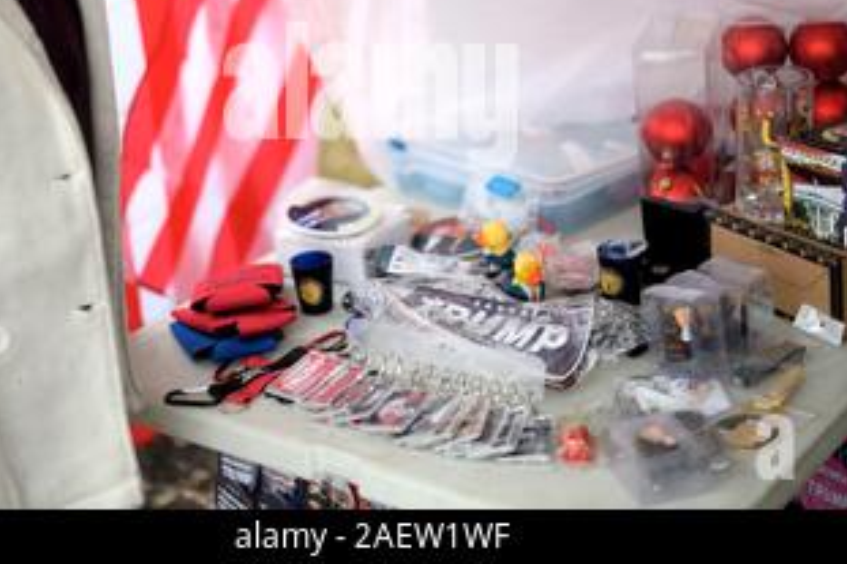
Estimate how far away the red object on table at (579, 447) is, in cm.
128.1
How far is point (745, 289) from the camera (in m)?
1.527
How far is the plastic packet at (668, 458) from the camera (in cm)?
125.4
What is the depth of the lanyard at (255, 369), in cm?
146.6
